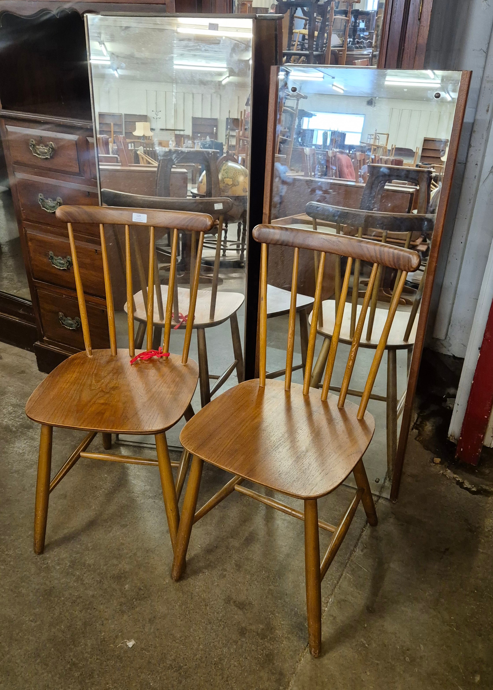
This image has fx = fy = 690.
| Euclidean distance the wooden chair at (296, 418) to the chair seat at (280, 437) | 8 cm. |
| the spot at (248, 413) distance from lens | 154 cm. |
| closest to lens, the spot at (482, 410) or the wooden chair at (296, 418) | The wooden chair at (296, 418). |
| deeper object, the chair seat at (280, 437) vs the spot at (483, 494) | The spot at (483, 494). |
